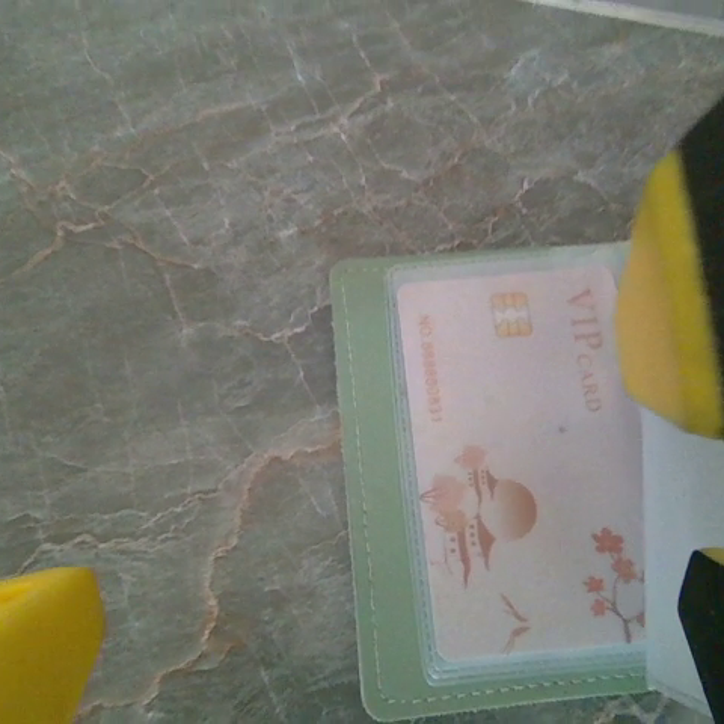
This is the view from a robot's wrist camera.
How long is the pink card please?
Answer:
3.4in
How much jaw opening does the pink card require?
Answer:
2.0in
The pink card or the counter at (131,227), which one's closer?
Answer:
The pink card
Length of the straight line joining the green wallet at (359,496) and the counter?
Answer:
4.1in
